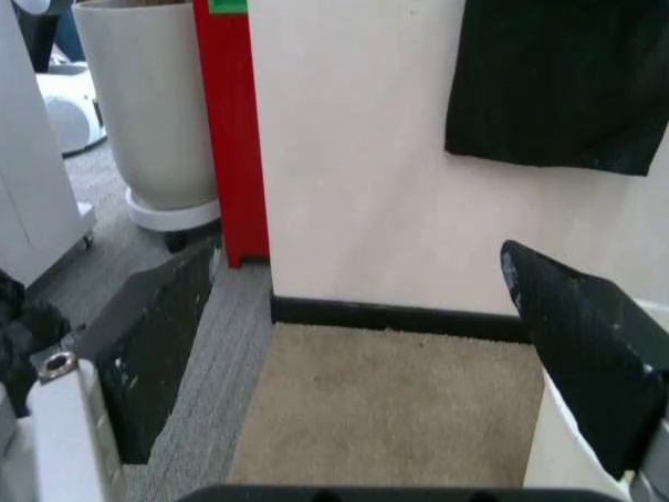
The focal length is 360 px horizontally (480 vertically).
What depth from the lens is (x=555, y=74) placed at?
531 mm

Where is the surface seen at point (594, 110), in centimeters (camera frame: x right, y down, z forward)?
(39.2, -15.9, 53.9)

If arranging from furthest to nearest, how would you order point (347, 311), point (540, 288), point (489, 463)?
1. point (347, 311)
2. point (489, 463)
3. point (540, 288)

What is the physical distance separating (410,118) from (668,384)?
59.3 centimetres

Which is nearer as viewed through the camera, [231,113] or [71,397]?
[71,397]

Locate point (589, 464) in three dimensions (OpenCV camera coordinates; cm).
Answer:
(22.8, 14.3, 32.0)

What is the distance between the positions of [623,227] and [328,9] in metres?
0.60

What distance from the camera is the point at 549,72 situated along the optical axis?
0.53 metres

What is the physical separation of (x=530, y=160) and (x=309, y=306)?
1.593 feet

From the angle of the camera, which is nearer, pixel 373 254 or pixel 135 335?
pixel 135 335

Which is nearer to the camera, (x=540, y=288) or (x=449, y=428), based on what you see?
(x=540, y=288)

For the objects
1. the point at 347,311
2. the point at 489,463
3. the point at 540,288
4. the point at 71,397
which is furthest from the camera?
the point at 347,311

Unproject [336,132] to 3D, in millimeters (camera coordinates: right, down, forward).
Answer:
(4, -163, 655)

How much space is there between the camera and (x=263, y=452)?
2.084ft

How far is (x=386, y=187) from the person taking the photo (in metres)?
0.69

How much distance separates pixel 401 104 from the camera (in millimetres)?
621

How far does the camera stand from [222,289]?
0.92 m

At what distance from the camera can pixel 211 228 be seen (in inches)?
43.13

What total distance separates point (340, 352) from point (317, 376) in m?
0.07

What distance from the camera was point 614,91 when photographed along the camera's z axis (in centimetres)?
52.3

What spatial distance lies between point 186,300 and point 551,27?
0.59m

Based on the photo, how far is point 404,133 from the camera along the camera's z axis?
2.101 feet

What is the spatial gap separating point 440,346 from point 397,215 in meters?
0.24
